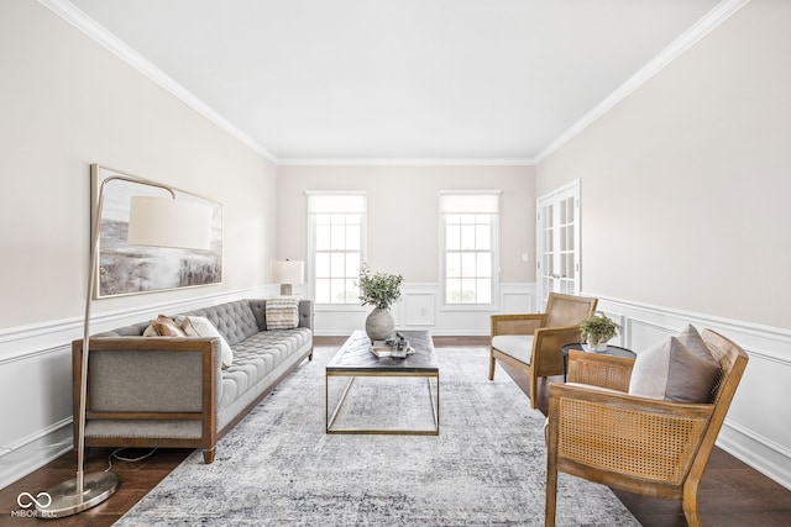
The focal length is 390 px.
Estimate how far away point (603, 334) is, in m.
2.752
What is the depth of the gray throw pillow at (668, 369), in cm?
161.3
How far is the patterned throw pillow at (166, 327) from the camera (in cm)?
251.1
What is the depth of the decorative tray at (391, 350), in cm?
308.8
